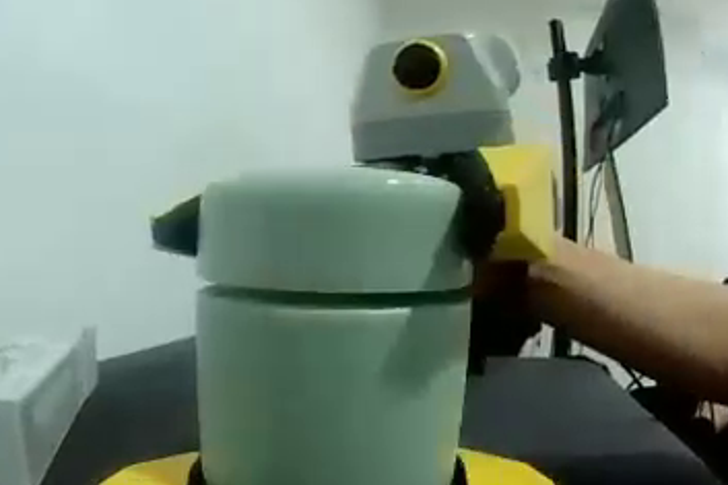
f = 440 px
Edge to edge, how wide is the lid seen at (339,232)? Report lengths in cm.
2.0 centimeters

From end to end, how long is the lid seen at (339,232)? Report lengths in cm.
4.5 centimeters

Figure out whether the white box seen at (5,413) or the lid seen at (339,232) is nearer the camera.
the lid

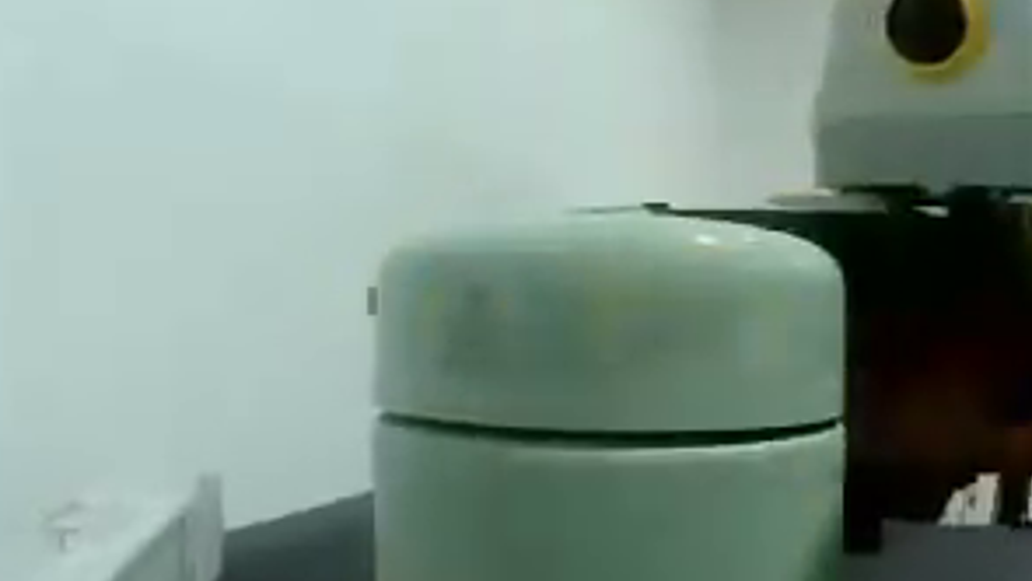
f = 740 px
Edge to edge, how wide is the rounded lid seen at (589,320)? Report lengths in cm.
2.1 centimeters

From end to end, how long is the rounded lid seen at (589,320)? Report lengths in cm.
5.0 centimeters

